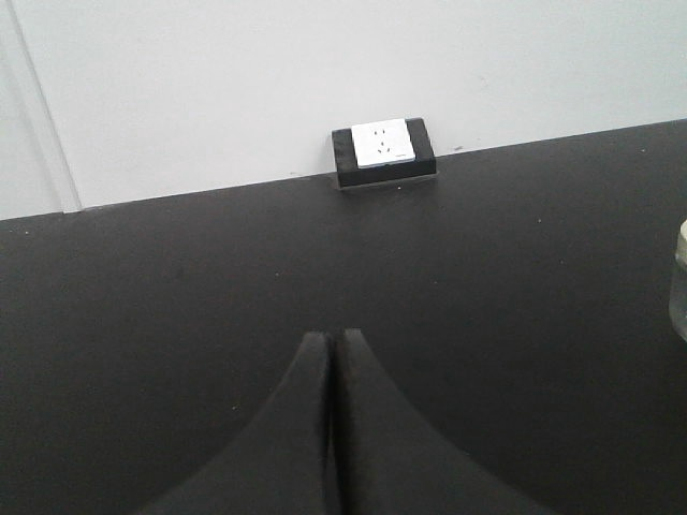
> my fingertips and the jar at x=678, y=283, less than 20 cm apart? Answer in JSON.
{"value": false}
